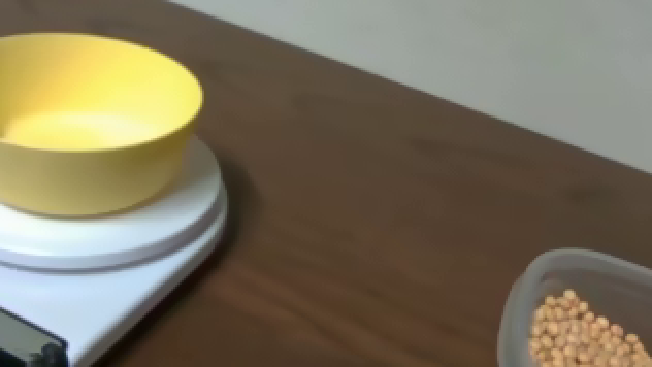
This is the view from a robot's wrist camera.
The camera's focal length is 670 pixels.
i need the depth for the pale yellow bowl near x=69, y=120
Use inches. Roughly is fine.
around 15 inches
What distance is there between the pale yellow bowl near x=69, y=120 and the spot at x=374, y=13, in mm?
around 317 millimeters
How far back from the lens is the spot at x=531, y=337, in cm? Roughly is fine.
around 27 centimeters
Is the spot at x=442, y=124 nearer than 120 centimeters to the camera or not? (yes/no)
yes
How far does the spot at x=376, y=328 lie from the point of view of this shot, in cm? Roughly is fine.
around 35 centimeters
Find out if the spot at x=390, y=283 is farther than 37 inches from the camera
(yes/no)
no
